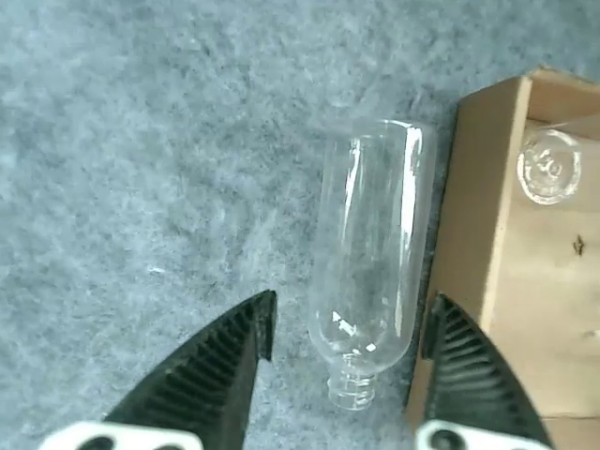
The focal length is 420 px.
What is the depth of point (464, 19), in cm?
19.3
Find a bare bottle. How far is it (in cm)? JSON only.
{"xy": [370, 244], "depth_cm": 18.8}
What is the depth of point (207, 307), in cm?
17.1
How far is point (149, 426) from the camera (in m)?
0.073
